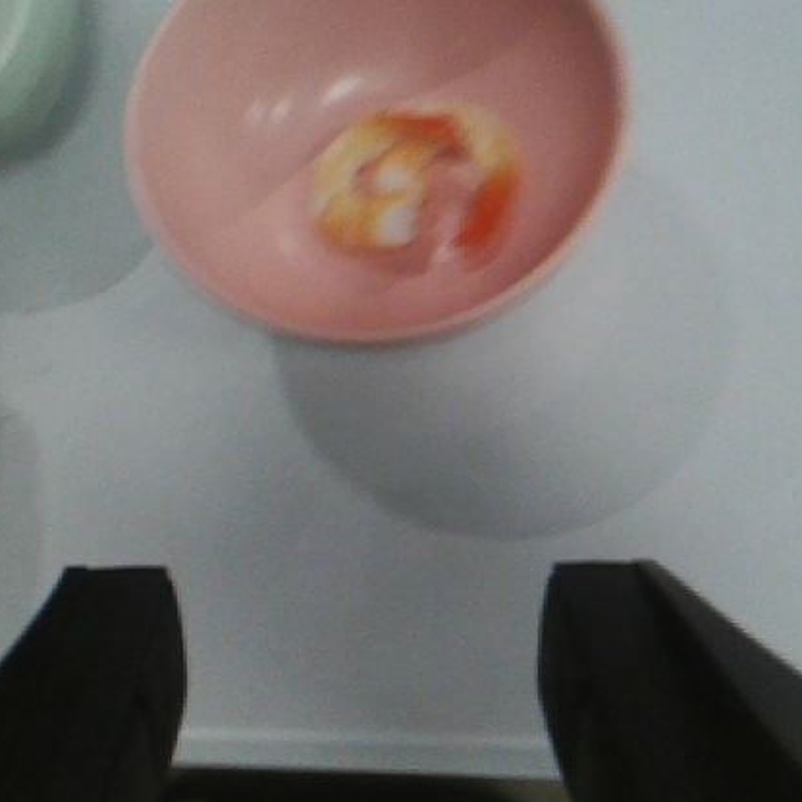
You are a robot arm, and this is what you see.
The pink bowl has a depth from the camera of 12 in.
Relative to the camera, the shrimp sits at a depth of 11 in.
